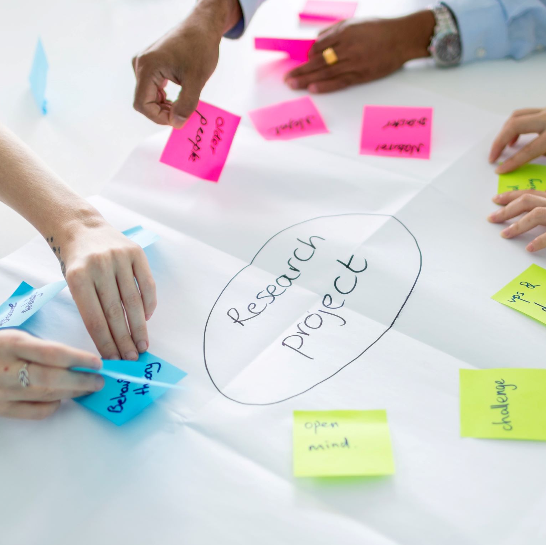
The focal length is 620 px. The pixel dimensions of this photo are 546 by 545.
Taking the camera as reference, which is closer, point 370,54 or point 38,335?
point 38,335

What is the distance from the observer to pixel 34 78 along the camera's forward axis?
1111mm

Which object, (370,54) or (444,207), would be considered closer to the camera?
(444,207)

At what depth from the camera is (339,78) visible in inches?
43.9

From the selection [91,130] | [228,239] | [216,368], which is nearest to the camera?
[216,368]

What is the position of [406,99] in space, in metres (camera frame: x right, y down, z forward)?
(0.23, -0.30, 1.08)

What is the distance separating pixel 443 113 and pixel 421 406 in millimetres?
589

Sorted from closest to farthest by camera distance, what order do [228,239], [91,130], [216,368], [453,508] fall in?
[453,508] → [216,368] → [228,239] → [91,130]

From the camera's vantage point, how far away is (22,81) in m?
1.17

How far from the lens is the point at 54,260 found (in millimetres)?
839

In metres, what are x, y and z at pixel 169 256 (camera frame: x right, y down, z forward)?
(-0.14, -0.02, 0.84)

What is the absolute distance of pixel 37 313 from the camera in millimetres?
770

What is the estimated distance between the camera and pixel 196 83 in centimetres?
98

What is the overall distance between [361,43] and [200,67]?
0.98ft

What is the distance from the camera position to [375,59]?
1.11 meters

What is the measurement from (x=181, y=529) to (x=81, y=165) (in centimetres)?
63

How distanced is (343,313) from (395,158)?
34cm

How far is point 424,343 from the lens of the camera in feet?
2.28

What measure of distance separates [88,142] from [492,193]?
2.11 feet

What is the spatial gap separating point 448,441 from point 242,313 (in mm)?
282

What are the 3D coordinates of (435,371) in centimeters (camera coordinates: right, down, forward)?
(18, 11, 67)

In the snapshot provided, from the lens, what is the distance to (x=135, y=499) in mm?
582

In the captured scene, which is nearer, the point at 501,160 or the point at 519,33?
the point at 501,160
